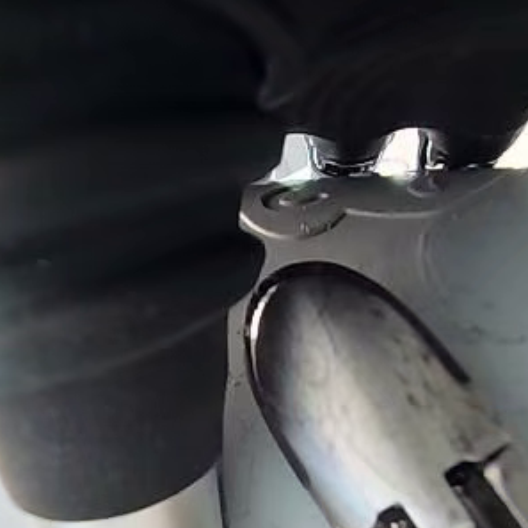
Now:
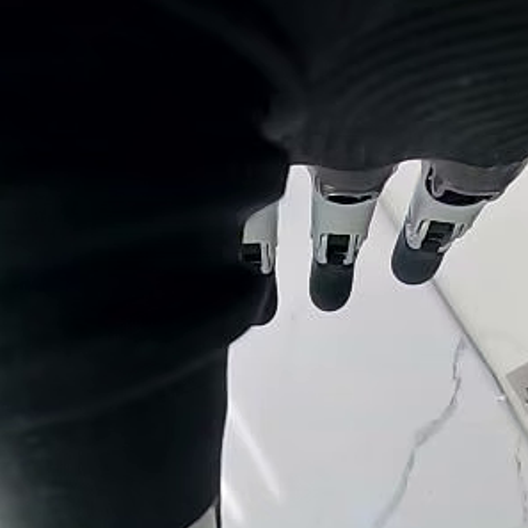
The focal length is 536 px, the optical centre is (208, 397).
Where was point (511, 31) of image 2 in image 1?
on the gripper
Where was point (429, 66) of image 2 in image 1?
on the gripper
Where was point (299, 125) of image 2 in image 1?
on the gripper
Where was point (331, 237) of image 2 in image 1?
moved
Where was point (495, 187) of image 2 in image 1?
on the gripper
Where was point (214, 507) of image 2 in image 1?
on the gripper
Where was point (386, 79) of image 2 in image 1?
on the gripper
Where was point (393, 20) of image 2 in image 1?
on the gripper
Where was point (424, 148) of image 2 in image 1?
on the gripper
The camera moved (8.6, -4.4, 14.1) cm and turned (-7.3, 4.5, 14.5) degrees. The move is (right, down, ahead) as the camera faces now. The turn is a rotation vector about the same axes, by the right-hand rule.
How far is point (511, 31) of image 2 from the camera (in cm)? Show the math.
In image 1: it moves with the camera, so can't triangulate
Estimated depth ≈ 6.1 cm
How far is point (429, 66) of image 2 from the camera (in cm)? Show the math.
In image 1: it moves with the camera, so can't triangulate
Estimated depth ≈ 6.9 cm
